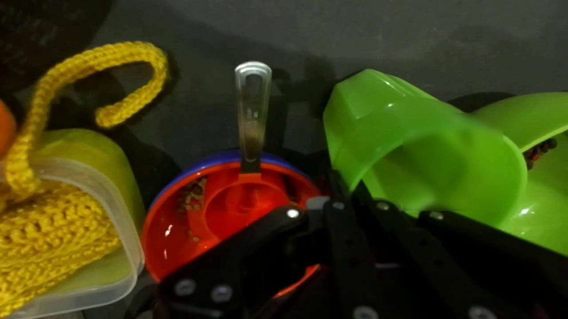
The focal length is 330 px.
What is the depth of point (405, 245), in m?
0.097
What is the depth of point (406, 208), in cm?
18.7
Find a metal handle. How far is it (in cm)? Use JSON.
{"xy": [253, 72], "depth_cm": 17.7}
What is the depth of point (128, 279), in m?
0.224
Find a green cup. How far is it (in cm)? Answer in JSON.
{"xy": [432, 161], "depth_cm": 20.2}
